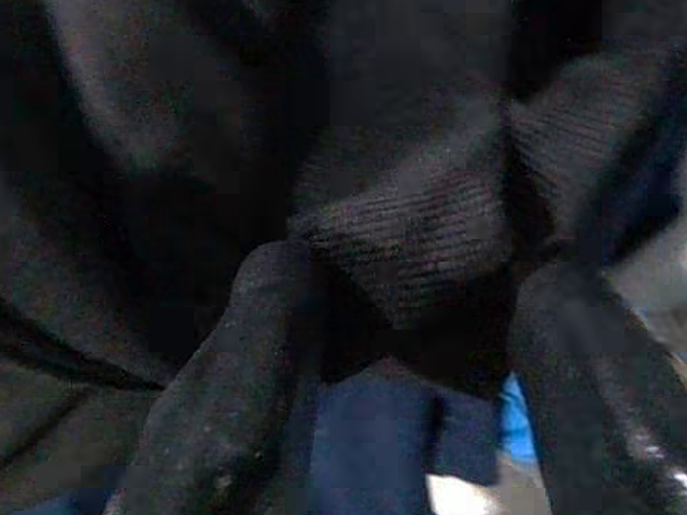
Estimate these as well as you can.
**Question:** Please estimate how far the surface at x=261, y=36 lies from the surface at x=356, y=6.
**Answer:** 0.020m

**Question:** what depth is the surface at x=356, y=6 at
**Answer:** 0.111m

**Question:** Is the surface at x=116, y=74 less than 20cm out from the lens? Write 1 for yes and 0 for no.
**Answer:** 1

